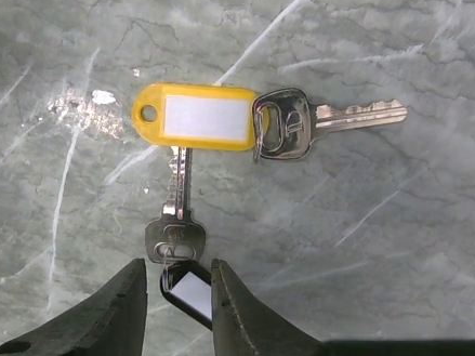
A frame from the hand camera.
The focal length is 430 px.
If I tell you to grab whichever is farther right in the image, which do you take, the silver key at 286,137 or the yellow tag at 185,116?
the silver key
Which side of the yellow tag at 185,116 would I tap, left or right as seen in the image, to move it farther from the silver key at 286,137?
right
